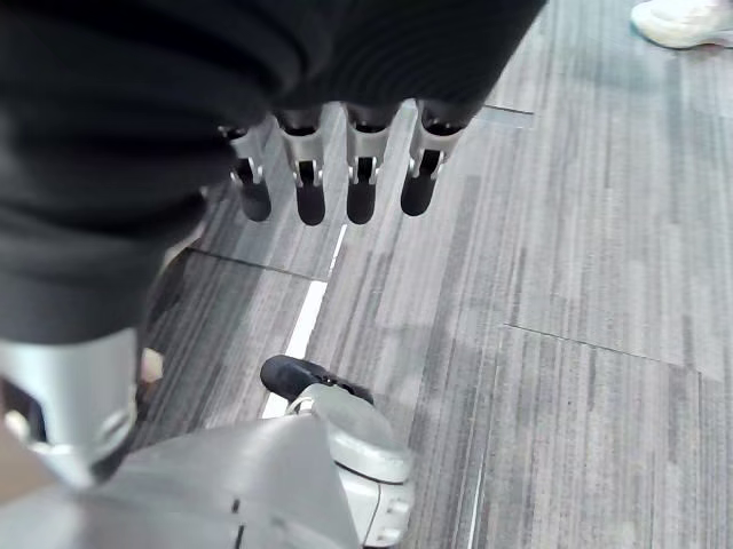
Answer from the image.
The actual distance between the spot at <581, 325> and the spot at <656, 351> is close to 11.4 cm.
Going straight from the spot at <360, 358> to the spot at <381, 119> covers 46.2 cm.
In this image, the depth of the spot at <252, 161> is roughly 13.7 cm.
The camera sees the spot at <438, 420> at a depth of 53.5 cm.
The spot at <360, 358> has a depth from the camera of 56.7 cm.
The real-world distance between the spot at <725, 435> and the spot at <438, 420> is approximately 41.4 cm.
The camera is separated from the spot at <381, 119> by 13.7 cm.
The distance from the camera to the spot at <656, 351> is 55.2 cm.
